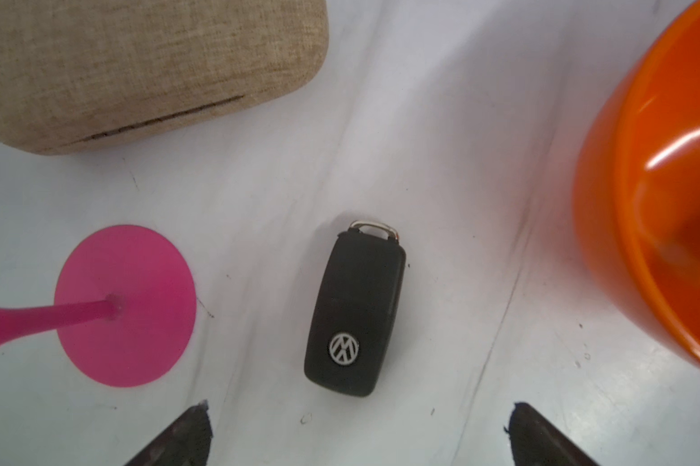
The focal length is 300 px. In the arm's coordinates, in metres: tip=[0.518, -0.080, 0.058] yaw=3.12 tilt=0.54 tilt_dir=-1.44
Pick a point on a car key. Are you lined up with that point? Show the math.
Car key: pixel (355, 311)
Where the gripper would land: (356, 383)
Error right in the image: about 0.000 m
Error up in the image: about 0.027 m
Image right, in the arm's axes = (cos(yaw), sin(yaw)) = (cos(3.12), sin(3.12)) = (-1.000, 0.022)
Image up, in the arm's axes = (-sin(yaw), cos(yaw)) = (-0.022, -1.000)
Move = error right * image right + error up * image up = 0.000 * (-1.000, 0.022) + 0.027 * (-0.022, -1.000) = (-0.001, -0.027) m
New position = tip + move = (0.518, -0.080) + (-0.001, -0.027) = (0.517, -0.107) m
Length of the move = sqrt((-0.001)^2 + (-0.027)^2) = 0.027 m
Lined up (within 0.02 m)? 0.027 >= 0.02, so no
